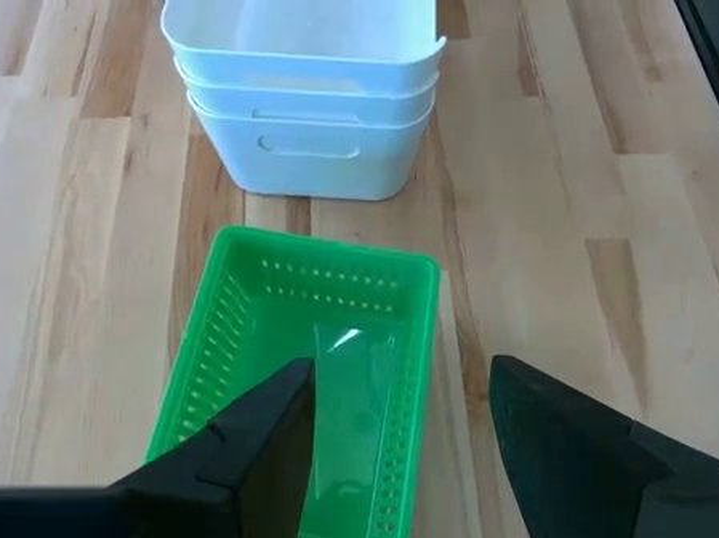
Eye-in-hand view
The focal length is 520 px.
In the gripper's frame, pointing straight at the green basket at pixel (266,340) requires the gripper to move down.
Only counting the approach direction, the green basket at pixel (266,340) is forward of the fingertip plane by 7.1 inches.
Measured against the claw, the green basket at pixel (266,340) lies left.
